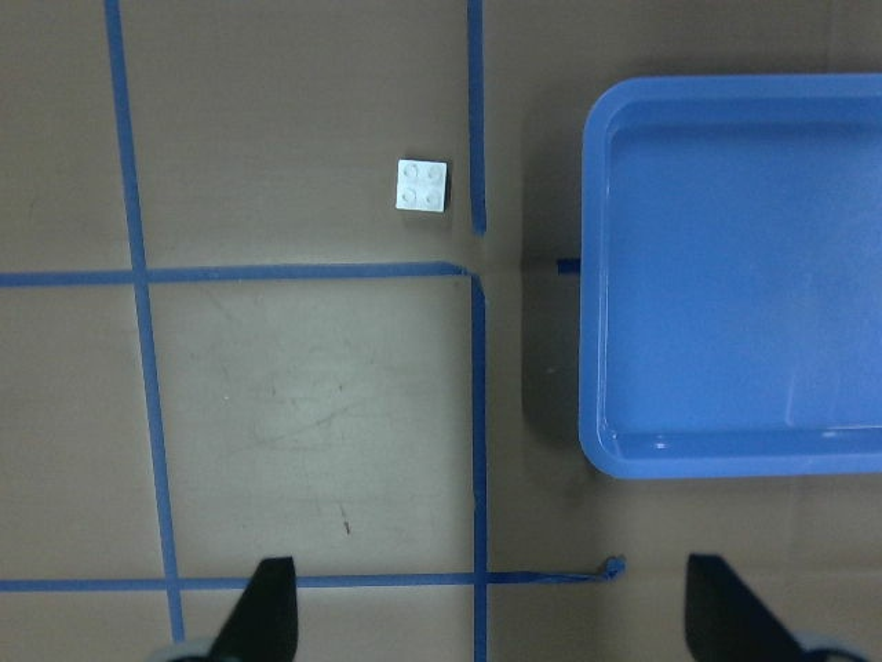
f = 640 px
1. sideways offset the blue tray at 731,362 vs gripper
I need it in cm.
Right by 19.4 cm
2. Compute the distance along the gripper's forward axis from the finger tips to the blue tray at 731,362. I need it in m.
0.309 m
